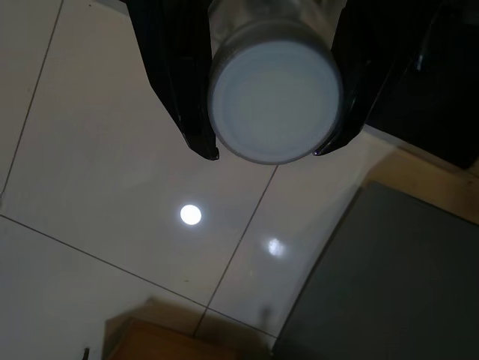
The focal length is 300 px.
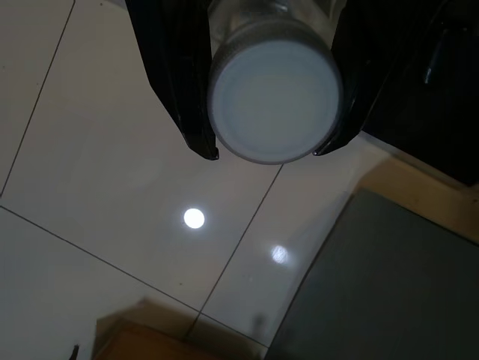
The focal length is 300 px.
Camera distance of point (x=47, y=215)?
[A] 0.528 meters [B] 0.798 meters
B
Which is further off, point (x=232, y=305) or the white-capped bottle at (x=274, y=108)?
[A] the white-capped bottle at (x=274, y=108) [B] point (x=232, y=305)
B
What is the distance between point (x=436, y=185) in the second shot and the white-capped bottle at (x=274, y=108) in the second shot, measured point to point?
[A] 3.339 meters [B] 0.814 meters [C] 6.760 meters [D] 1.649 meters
B
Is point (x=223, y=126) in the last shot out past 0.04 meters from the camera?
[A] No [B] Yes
B
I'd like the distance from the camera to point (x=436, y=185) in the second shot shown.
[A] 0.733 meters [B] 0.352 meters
A
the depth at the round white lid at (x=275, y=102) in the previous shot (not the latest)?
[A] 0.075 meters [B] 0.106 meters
A
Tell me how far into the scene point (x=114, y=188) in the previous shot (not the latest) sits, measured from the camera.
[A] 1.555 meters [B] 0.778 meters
B
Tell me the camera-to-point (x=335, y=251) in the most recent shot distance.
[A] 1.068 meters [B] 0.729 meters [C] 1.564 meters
B
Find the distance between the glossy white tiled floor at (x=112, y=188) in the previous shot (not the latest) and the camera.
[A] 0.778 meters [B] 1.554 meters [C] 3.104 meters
A
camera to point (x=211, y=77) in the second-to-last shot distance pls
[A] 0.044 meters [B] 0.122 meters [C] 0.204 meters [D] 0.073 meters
D
